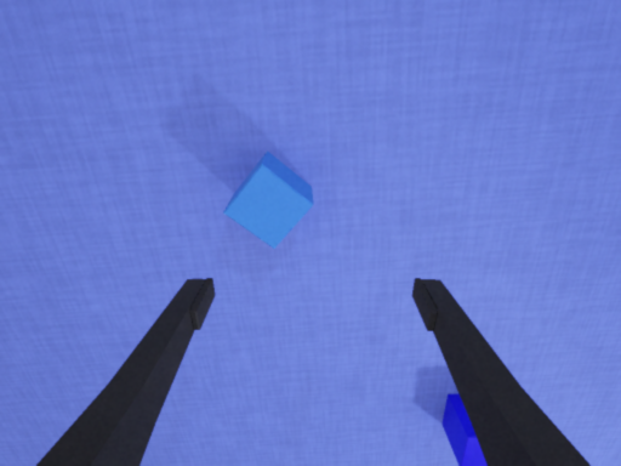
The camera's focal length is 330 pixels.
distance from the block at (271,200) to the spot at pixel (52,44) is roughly 133 millimeters
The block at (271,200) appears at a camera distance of 169 millimeters.
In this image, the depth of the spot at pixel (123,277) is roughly 223 millimeters.
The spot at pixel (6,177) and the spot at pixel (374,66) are 217 millimeters apart.
